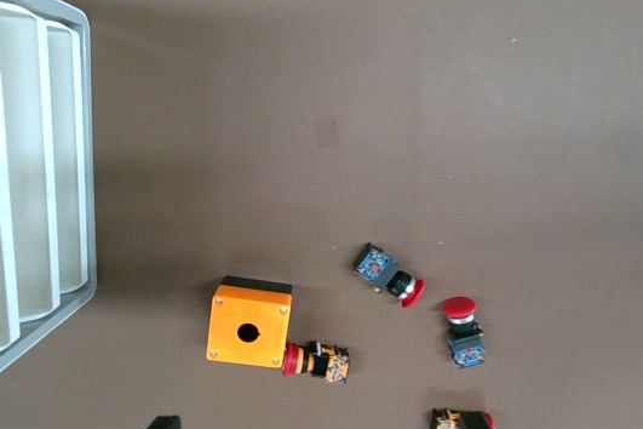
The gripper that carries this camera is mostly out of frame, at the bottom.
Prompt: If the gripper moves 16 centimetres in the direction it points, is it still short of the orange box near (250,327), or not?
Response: yes

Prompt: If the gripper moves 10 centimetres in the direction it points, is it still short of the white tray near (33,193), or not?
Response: yes

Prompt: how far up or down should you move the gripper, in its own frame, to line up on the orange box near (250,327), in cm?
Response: down: 5.0 centimetres

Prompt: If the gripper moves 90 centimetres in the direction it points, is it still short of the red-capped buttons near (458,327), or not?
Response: no

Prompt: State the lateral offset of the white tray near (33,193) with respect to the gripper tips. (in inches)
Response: left: 10.2 inches

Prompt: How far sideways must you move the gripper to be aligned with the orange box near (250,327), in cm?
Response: left: 9.6 centimetres

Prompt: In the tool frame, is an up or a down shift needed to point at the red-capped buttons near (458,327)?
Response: down

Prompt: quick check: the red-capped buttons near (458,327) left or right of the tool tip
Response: right

